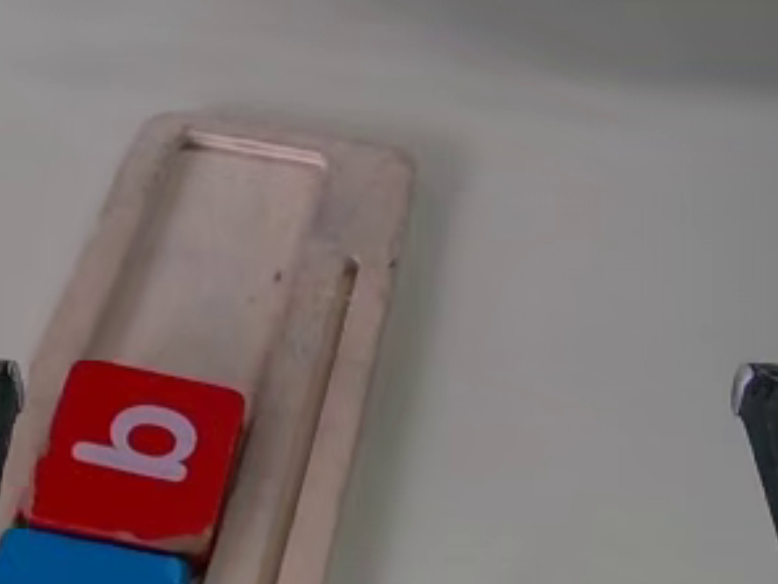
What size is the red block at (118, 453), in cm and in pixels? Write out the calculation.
Actual span ≈ 3.0 cm
Edges: (51, 439), (231, 478)
Apparent span = √((231 − 51)² + (478 − 439)²) = 184 px
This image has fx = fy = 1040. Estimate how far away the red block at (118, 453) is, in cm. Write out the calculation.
Distance = focal length × actual span ÷ apparent span = 1040 × 3.0 ÷ 184 = 17.0 cm
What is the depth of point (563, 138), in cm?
22.7
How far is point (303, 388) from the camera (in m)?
0.18
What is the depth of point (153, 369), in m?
0.19
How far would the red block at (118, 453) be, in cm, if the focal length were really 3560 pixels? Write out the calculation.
Distance = focal length × actual span ÷ apparent span = 3560 × 3.0 ÷ 184 = 58.0 cm
